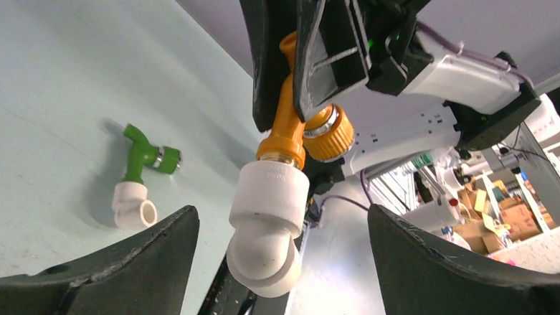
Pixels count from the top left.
<question>If this photo were flipped left-to-right, on which side would the green faucet appear, right or left?</question>
<answer>Right.</answer>
<question>To push the white elbow fitting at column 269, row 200 away from the green faucet, which side of the white elbow fitting does my hand go on, left or right, from the camera's view?</question>
<answer>Left.</answer>
<question>If the camera's near clipping plane were pushed steadily outward, which of the white elbow fitting or the green faucet would get clipped first?</question>
<answer>The white elbow fitting.</answer>
<question>Switching sharp focus from the white elbow fitting to the green faucet, should the focus distance move nearer or farther?</question>
<answer>Farther.</answer>
